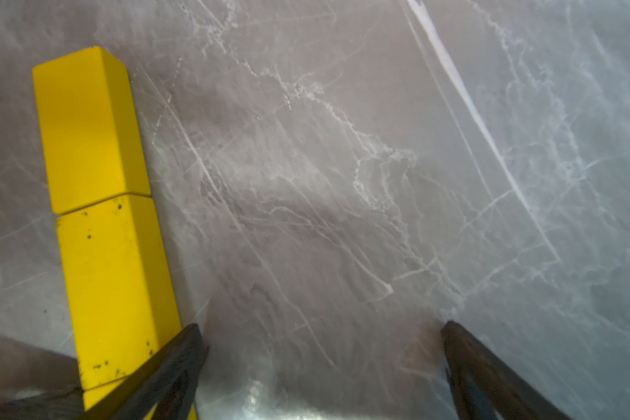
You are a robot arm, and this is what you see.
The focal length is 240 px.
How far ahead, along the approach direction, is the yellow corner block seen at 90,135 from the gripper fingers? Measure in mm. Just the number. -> 36
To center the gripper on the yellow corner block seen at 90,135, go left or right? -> left
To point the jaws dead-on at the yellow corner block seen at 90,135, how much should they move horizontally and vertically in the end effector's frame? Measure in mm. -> left: 95, then up: 65
